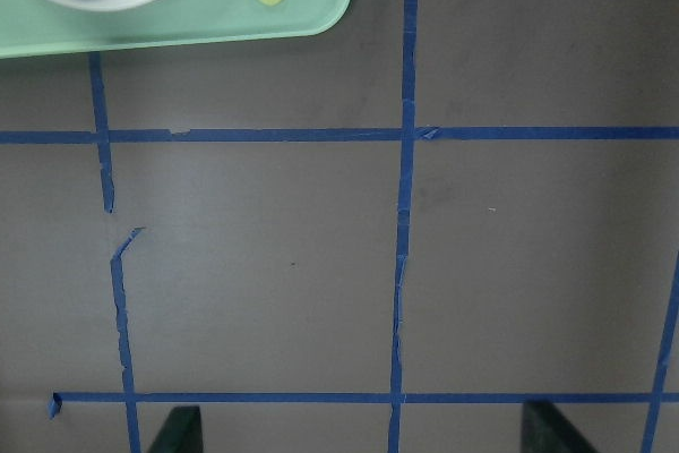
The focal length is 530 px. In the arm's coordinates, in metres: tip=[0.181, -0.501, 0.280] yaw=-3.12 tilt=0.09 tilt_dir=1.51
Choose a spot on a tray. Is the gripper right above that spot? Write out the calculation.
Tray: pixel (3, 20)
Where the gripper would land: (338, 229)
Gap right in the picture ≈ -0.251 m
Gap up in the picture ≈ 0.168 m
Picture right, in the arm's axes = (cos(yaw), sin(yaw)) = (cos(-3.12), sin(-3.12)) = (-1.000, -0.022)
Picture up, in the arm's axes = (-sin(yaw), cos(yaw)) = (0.022, -1.000)
Move = gap right × picture right + gap up × picture up = -0.251 × (-1.000, -0.022) + 0.168 × (0.022, -1.000) = (0.255, -0.162) m
Goal = tip + move = (0.181, -0.501) + (0.255, -0.162) = (0.436, -0.663) m
Length of the move = √(0.255² + (-0.162)²) = 0.302 m
Lined up (within 0.02 m)? 0.302 ≥ 0.02, so no
